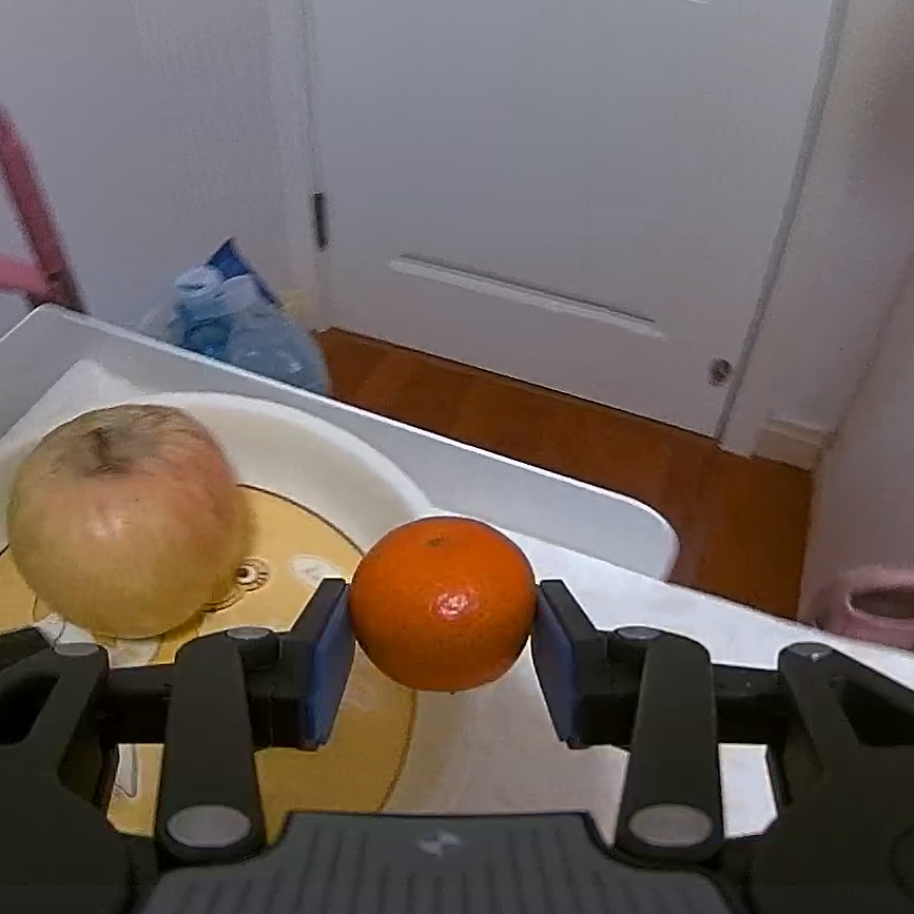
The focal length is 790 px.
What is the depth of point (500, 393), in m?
1.408
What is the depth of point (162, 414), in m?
0.225
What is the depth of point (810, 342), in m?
1.119
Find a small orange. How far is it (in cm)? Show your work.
Location: (446, 594)
Endpoints: (350, 604), (535, 604)
Apparent span = 535 − 350 = 185 px
Real span ≈ 3.1 cm
Depth = focal length × real span ÷ apparent span = 790 × 3.1 ÷ 185 = 13.2 cm
